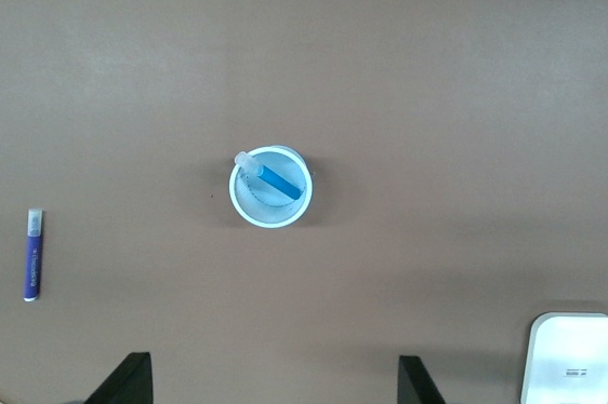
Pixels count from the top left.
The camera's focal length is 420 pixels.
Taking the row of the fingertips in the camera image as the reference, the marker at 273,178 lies above it.
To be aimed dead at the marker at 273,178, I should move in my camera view up.
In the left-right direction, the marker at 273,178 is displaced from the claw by 2.5 centimeters left.
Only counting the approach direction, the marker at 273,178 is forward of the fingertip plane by 33.3 centimeters.
